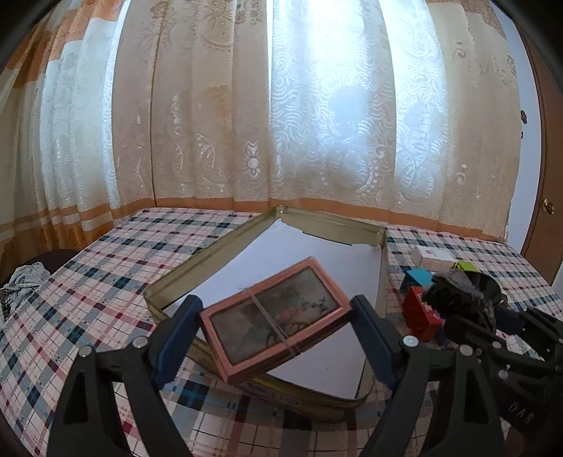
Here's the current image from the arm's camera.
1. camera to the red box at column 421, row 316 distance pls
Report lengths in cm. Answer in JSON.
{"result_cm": 17.9}
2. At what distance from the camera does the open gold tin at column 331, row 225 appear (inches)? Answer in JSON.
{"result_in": 14.2}
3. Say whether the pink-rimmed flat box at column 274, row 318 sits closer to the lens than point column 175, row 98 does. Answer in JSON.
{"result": true}
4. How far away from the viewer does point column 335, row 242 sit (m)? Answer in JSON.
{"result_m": 0.361}
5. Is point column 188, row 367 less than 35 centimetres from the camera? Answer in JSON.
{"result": true}
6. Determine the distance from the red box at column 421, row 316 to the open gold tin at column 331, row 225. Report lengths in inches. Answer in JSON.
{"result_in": 8.6}
